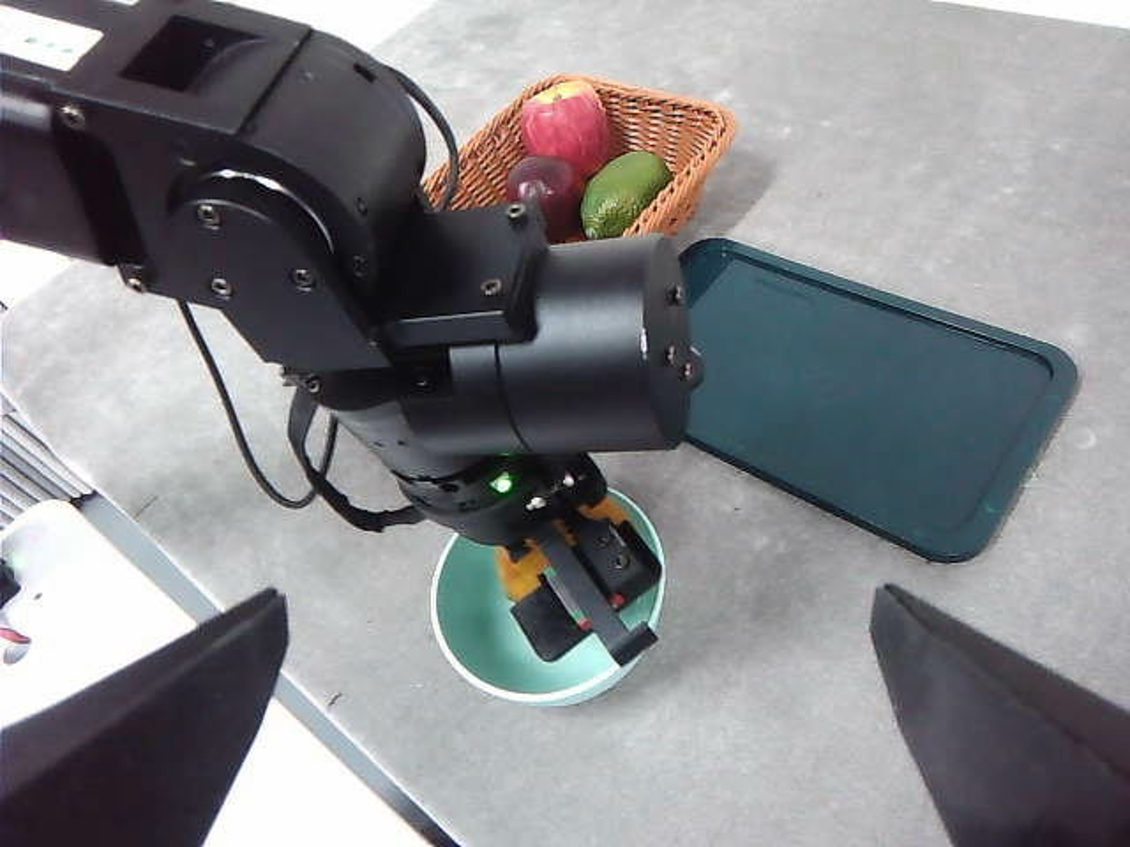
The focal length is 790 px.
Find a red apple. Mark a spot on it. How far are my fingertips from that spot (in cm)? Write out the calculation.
Where the fingertips would meet: at (585, 612), depth ≈ 12.3 cm
Red apple: at (562, 119), depth ≈ 60.0 cm
Ahead = object depth − fingertip depth = 60.0 − 12.3 = 47.7 cm
Right of the fingertips ≈ -1.4 cm
Down from the fingertips ≈ -25.7 cm
Total distance = √(ahead² + right² + down²) = √(47.7² + (-1.4)² + (-25.7)²) = 54.2 cm
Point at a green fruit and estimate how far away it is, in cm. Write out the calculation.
Pixel: (622, 189)
Edges: (585, 227), (657, 155)
Apparent size = √((657 − 585)² + (227 − 155)²) = 102 px
Physical size ≈ 7.3 cm
Depth = focal length × physical size ÷ apparent size = 790 × 7.3 ÷ 102 = 56.5 cm
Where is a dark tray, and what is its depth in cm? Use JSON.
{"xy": [901, 413], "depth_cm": 47.1}
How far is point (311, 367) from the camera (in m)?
0.23
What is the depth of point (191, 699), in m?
0.10
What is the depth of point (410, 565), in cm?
47.8
